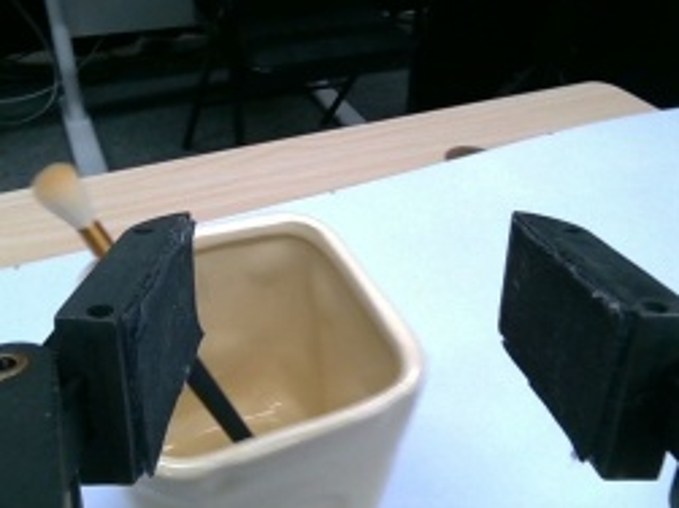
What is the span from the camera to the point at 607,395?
0.264 feet

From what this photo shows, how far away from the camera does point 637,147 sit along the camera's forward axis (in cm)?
48.7

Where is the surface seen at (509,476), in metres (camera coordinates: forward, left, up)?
(0.254, -0.073, -0.096)

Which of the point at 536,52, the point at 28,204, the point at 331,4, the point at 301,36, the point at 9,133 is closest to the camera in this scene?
the point at 28,204

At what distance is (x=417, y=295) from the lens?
33.1 centimetres

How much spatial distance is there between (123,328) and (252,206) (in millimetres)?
336

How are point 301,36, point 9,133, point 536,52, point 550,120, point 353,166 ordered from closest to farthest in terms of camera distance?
point 353,166 < point 550,120 < point 301,36 < point 536,52 < point 9,133

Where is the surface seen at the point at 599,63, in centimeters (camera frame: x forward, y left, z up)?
(138.0, -59.9, 44.1)

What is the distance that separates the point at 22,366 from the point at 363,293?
0.115m

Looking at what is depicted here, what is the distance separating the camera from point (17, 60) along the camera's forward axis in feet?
5.668

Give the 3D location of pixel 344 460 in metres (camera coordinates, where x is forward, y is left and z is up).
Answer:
(0.150, -0.001, -0.053)

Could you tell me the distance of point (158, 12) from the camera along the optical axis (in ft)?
4.948

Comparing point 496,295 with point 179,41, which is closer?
point 496,295

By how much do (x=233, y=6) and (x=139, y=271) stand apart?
3.673 ft

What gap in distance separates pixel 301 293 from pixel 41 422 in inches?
6.04

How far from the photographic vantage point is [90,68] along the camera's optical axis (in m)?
1.848

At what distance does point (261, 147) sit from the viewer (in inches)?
18.50

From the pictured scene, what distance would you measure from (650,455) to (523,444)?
0.646 ft

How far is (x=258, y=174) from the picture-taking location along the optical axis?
0.439 metres

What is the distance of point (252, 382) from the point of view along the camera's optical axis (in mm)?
240

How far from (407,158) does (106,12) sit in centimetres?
128.7

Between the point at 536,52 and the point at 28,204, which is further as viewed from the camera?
the point at 536,52

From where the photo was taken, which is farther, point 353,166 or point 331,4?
point 331,4
